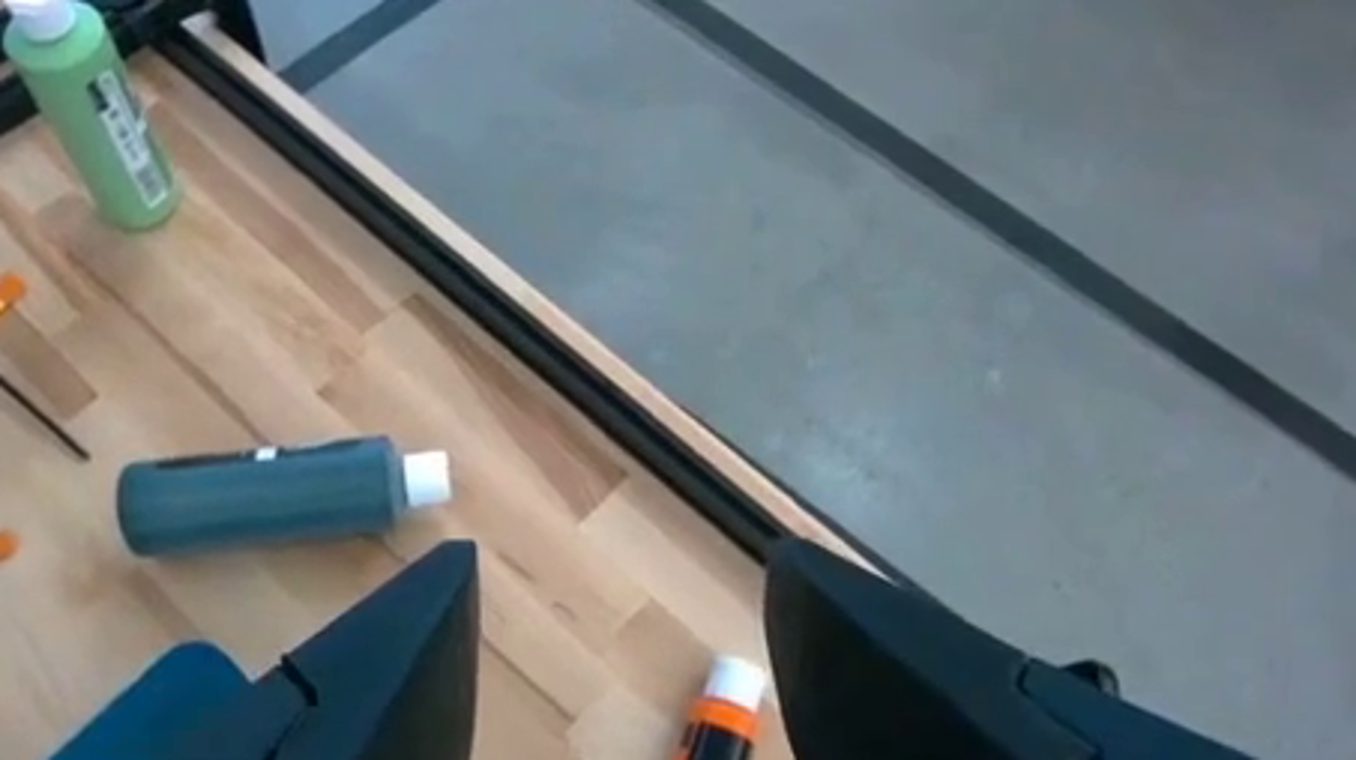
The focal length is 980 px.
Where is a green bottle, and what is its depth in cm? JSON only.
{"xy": [61, 46], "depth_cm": 49.0}
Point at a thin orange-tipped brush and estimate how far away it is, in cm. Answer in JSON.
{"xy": [7, 291], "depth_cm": 58.2}
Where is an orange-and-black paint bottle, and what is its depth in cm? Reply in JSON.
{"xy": [719, 734], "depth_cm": 45.7}
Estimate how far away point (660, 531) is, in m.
0.533
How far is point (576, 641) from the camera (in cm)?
50.5
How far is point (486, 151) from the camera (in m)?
1.763
